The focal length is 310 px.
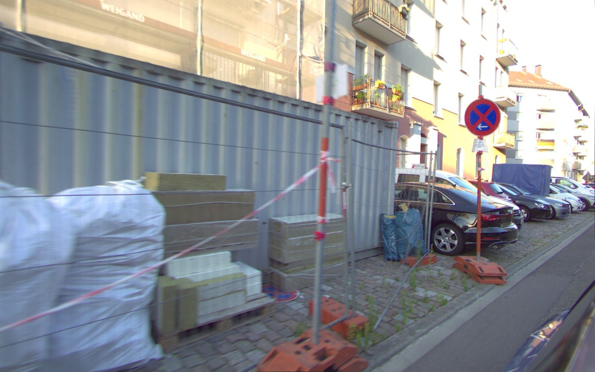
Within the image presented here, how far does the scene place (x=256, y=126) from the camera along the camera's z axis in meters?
4.05

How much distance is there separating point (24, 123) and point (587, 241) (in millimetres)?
11495

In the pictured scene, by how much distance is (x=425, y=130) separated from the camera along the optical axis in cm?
1733

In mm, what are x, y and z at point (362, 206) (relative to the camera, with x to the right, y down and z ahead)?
(1259, 430, 5646)

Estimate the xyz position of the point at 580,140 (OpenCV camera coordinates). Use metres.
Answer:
(54.70, -7.69, 58.56)

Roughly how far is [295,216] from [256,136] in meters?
1.24

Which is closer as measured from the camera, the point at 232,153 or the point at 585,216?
the point at 232,153

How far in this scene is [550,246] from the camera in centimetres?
724

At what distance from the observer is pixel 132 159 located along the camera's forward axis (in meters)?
3.12

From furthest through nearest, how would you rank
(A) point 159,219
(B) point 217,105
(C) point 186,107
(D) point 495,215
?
(D) point 495,215, (B) point 217,105, (C) point 186,107, (A) point 159,219

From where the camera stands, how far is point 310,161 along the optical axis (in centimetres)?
467

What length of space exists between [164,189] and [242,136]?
1.29 meters

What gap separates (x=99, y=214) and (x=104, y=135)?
1.15 meters

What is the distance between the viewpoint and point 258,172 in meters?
4.10

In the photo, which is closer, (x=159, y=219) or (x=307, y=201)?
(x=159, y=219)

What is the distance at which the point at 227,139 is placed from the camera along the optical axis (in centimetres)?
371

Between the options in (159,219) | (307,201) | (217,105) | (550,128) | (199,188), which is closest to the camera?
(159,219)

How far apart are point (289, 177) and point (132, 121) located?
2124 mm

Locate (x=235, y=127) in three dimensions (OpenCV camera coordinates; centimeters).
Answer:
(-73, -66, 387)

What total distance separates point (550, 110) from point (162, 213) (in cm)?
6171

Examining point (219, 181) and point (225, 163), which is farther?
point (225, 163)

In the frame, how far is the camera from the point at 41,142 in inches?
105

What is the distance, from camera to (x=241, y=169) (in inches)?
155
